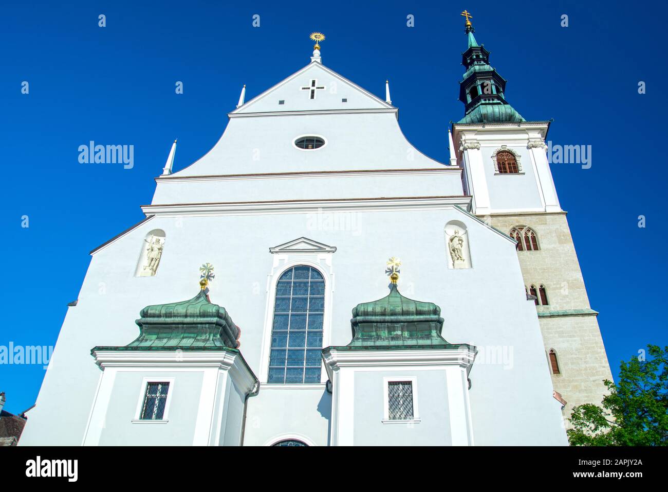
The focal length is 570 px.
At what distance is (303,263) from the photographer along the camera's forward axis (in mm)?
13656

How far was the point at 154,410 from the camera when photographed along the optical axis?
33.2 feet

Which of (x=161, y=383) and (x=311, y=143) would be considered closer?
(x=161, y=383)

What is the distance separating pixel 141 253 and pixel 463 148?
13.9m

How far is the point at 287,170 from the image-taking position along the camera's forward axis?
15859 millimetres

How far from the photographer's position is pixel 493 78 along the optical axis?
1091 inches

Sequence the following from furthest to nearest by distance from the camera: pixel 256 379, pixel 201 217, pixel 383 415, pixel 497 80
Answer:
pixel 497 80
pixel 201 217
pixel 256 379
pixel 383 415

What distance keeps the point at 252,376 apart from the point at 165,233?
5145 millimetres

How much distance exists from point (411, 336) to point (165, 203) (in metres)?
8.14

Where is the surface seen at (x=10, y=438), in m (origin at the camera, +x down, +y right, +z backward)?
(5.10, -8.58, -15.11)

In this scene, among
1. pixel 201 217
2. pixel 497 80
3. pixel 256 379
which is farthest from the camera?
pixel 497 80

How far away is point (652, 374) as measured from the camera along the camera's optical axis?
13.0 m

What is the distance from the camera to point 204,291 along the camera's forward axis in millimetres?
12219

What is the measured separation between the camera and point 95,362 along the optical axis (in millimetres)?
10883

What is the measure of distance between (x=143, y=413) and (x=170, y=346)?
126 centimetres

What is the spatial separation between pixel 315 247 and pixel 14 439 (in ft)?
29.1

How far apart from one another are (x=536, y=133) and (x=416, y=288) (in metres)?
13.1

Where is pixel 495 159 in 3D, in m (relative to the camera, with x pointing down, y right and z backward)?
(-3.36, 6.31, -22.28)

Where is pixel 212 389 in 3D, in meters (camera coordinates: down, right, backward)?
(2.55, -2.16, -10.14)

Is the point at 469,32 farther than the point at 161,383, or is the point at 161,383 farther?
the point at 469,32

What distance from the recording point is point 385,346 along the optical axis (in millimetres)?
10398

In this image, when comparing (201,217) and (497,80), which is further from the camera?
(497,80)

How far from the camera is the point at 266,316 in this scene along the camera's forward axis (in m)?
12.8
